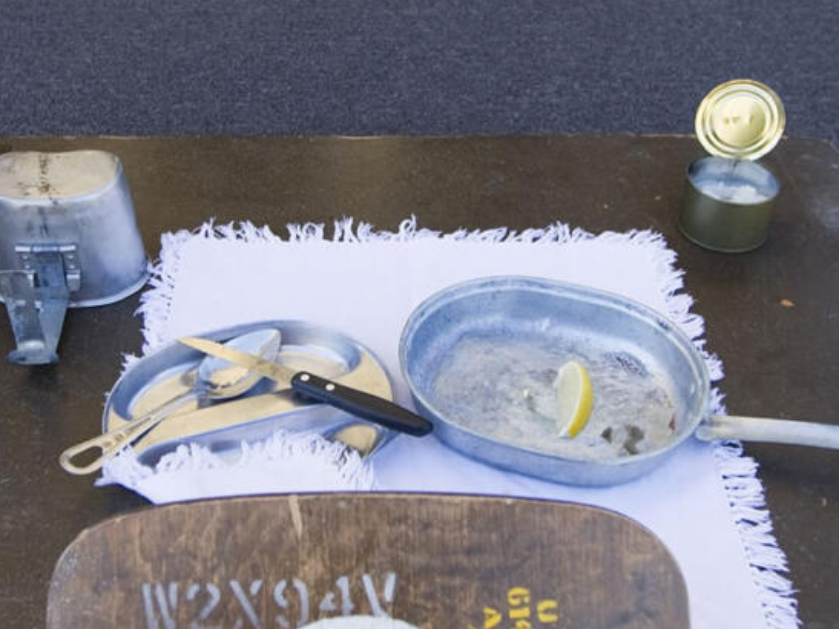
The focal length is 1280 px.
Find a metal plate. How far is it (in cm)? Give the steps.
Position in the image: (522, 359)
Edges: (405, 349), (706, 405)
Apparent size = √((706 − 405)² + (405 − 349)²) = 306 px
Actual size ≈ 21.5 cm
Distance = focal length × actual size / apparent size = 1280 × 21.5 / 306 = 89.9 cm
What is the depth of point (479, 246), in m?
1.036
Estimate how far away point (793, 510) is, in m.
0.810
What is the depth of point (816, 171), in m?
1.111
